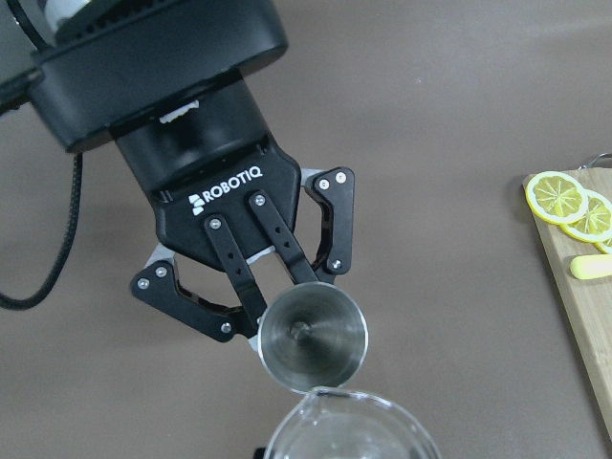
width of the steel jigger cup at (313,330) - 5 centimeters
